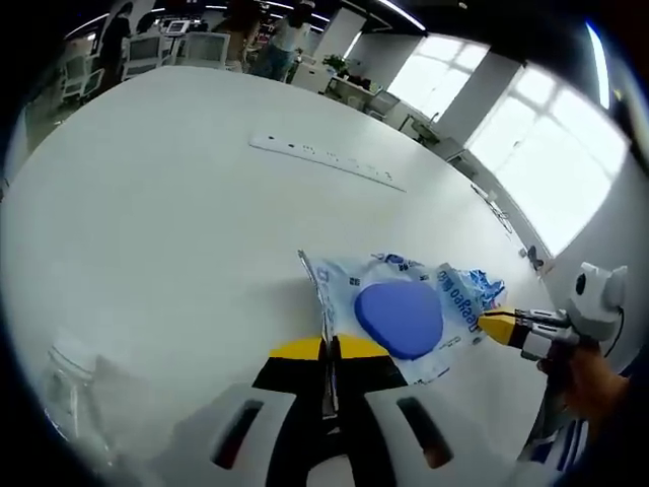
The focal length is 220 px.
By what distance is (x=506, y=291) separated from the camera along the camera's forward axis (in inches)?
10.76

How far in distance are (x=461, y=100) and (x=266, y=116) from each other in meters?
3.09

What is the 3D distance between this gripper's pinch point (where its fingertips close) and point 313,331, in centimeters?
2.2

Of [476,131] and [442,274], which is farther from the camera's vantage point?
[476,131]

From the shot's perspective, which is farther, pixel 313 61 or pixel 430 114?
pixel 313 61

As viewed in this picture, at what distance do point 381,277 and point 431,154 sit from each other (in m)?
1.02

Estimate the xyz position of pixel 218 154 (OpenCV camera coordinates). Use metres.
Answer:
(-0.133, -0.103, 0.215)

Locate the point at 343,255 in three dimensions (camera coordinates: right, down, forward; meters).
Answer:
(0.012, 0.013, 0.202)

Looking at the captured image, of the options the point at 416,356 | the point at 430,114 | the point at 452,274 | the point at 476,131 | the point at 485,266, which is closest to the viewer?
the point at 416,356

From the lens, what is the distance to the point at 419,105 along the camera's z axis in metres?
2.83

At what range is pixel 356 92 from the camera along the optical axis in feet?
8.87

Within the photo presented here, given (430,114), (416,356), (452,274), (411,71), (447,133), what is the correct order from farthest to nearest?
(411,71) > (430,114) > (447,133) > (452,274) > (416,356)

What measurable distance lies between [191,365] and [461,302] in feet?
0.88

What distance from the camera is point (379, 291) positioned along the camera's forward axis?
0.18m

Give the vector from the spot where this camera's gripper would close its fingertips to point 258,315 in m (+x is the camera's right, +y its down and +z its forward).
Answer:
(-0.045, -0.002, 0.006)

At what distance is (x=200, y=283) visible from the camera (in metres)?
0.12

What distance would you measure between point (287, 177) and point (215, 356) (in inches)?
8.07

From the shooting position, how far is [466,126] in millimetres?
2038

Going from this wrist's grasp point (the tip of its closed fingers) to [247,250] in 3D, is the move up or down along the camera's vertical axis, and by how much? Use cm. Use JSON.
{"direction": "up", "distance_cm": 4.4}

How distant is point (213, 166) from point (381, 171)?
306mm

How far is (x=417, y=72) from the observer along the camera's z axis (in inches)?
108.99

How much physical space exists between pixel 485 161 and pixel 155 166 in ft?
9.33

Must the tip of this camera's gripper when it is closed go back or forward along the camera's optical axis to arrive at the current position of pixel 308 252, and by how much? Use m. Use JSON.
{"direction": "forward", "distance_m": 0.062}

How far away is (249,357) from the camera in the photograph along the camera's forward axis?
0.11 metres

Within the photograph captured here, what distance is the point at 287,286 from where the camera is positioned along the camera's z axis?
6.11 inches

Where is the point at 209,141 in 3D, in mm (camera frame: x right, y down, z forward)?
(-157, -129, 223)

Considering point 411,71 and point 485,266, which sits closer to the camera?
point 485,266
